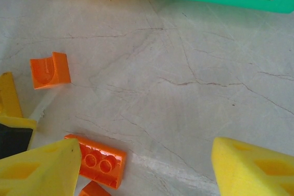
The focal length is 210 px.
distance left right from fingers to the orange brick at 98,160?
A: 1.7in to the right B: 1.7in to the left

B

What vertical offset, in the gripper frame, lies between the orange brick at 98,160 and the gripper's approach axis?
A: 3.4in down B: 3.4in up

A

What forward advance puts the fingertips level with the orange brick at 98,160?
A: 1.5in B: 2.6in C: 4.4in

B

